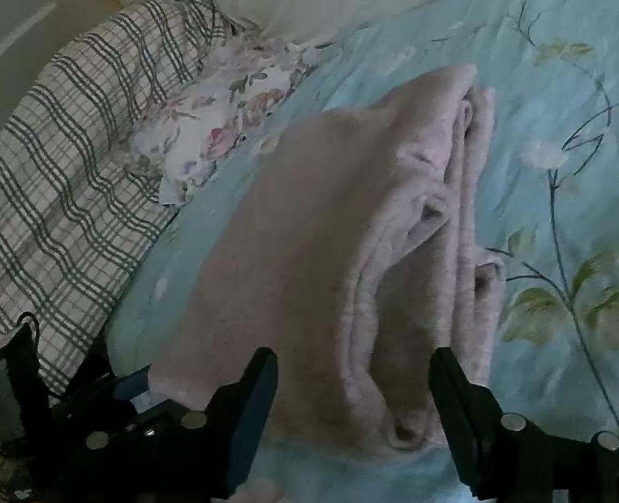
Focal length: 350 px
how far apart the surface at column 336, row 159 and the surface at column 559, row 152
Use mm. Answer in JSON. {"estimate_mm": 151}
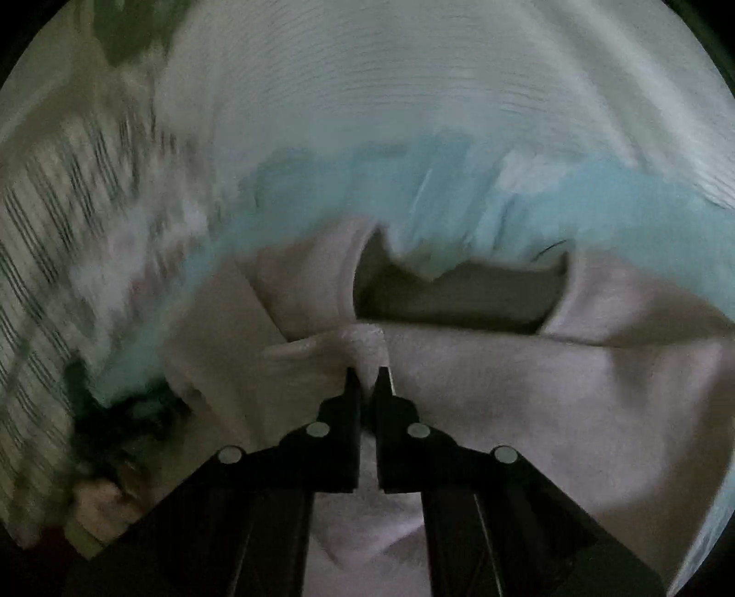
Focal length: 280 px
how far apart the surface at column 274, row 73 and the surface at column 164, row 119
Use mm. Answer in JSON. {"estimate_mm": 393}
